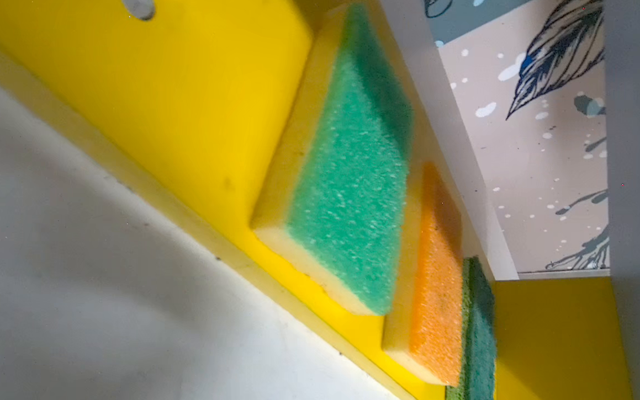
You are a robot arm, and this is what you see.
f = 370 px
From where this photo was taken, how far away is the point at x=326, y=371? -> The camera is 167 millimetres from the point at x=326, y=371.
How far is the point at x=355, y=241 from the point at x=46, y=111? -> My estimate is 99 millimetres.
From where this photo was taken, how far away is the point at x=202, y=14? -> Depth: 122 millimetres.
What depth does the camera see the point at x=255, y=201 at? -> The camera is 128 millimetres from the point at x=255, y=201.
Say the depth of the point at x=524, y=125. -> Somewhere near 528 millimetres.
